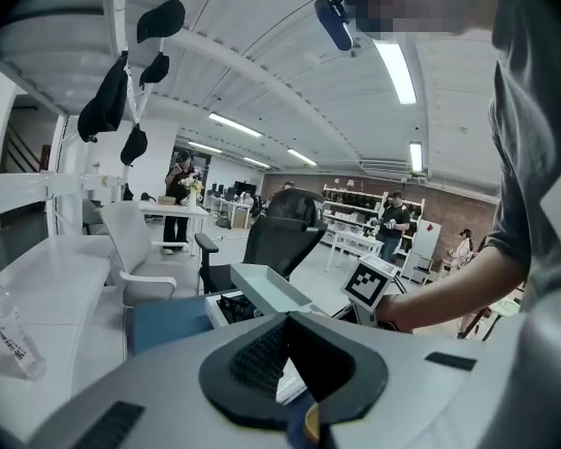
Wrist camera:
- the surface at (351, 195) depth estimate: 14.0 feet.
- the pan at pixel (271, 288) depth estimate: 1.4 feet.
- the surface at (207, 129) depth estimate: 13.8 feet.
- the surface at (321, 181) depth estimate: 16.3 feet.
